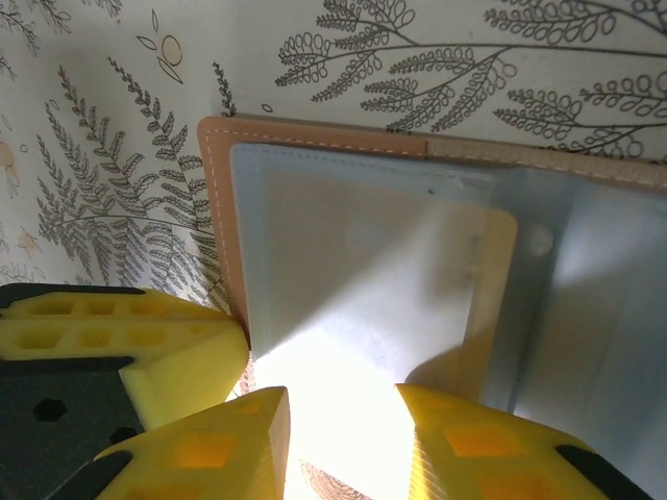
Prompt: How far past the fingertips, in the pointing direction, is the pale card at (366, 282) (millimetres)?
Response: 8 mm

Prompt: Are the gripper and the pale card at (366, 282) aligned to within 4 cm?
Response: Yes

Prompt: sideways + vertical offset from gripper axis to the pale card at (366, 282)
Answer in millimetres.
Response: Right 5 mm, up 27 mm

